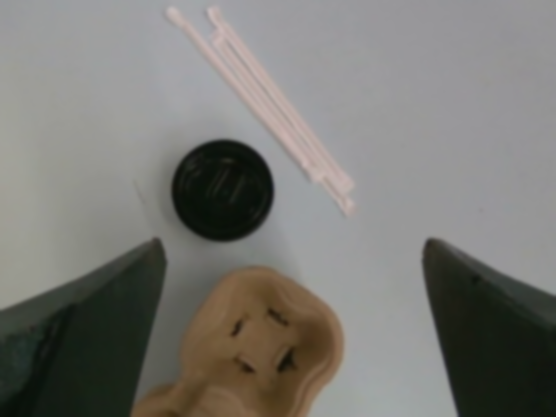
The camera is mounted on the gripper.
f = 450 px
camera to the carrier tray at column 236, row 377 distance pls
33.4 centimetres
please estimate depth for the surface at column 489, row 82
46.7 centimetres
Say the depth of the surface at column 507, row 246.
43.4 centimetres
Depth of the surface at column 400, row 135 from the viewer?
45.1 centimetres
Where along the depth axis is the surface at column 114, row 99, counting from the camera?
44.5 centimetres
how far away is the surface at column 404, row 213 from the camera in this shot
43.6 centimetres
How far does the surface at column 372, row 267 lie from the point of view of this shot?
42.4 centimetres
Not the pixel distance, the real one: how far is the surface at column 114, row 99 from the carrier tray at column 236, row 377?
28.9 centimetres
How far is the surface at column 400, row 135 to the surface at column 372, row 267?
13.9 centimetres
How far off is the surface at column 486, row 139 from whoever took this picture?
45.5 centimetres
